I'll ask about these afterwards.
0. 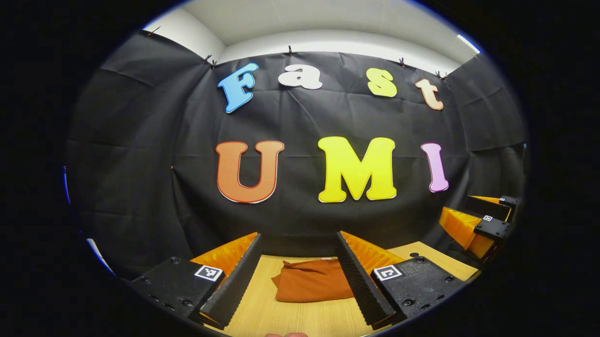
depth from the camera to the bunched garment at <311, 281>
446mm.
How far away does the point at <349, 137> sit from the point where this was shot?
645mm.
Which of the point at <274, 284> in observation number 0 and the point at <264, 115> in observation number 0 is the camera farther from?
The point at <264, 115> in observation number 0.
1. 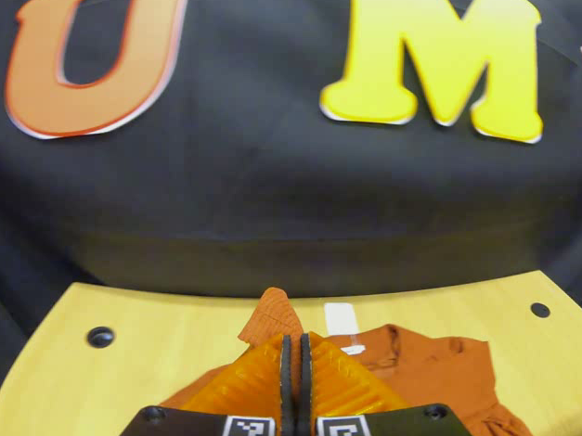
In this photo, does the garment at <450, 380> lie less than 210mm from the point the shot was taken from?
Nope.
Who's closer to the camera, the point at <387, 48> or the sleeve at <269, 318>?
The sleeve at <269, 318>.
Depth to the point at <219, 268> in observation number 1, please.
449mm.
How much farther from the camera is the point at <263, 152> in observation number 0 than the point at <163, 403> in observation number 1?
359mm.
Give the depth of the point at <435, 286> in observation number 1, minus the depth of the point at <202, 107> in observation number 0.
-140mm.
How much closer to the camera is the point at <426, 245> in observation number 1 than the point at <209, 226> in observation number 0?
189mm.
